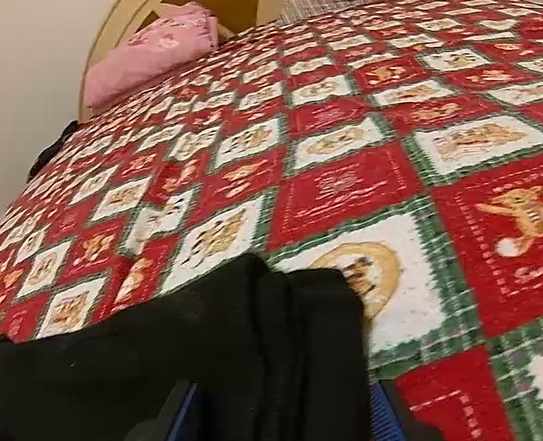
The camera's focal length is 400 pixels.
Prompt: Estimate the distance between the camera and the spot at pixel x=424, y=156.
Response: The camera's distance to the spot at pixel x=424, y=156 comes out to 0.223 m.

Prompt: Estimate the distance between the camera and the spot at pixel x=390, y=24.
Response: The camera's distance to the spot at pixel x=390, y=24 comes out to 0.742 m.

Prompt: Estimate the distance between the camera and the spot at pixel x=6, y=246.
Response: The camera's distance to the spot at pixel x=6, y=246 comes out to 0.627 m.

